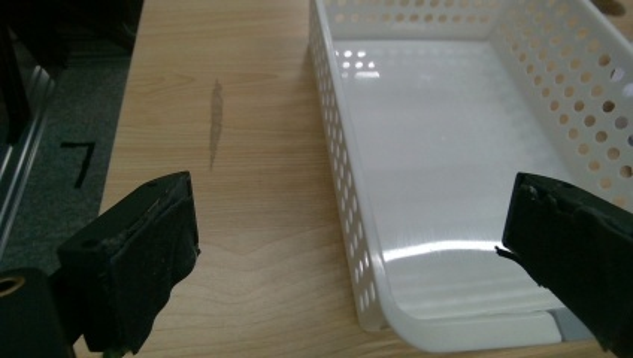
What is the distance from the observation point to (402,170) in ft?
0.809

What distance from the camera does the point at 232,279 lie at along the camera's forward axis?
19.6cm

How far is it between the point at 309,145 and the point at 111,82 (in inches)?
45.81

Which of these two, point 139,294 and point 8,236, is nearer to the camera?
point 139,294

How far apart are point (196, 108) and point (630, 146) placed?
12.40 inches

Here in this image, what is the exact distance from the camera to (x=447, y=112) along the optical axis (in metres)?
0.282

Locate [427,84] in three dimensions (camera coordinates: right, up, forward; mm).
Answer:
(103, 88, 300)

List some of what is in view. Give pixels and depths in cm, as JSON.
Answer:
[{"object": "white basket", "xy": [478, 149], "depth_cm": 26.4}]

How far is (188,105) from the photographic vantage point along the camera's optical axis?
0.263 metres

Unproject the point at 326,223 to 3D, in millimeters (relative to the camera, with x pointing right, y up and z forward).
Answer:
(6, -30, 221)

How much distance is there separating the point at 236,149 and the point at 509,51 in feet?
0.914

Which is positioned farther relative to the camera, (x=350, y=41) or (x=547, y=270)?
(x=350, y=41)

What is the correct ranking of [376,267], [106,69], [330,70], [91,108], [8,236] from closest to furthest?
[376,267]
[330,70]
[8,236]
[91,108]
[106,69]

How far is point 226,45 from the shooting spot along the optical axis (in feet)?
0.999

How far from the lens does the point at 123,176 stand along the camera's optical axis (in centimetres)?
22.6

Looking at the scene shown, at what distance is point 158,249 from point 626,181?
289mm

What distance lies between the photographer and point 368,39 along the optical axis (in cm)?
32.4

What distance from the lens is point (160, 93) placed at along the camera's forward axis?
26.8 cm
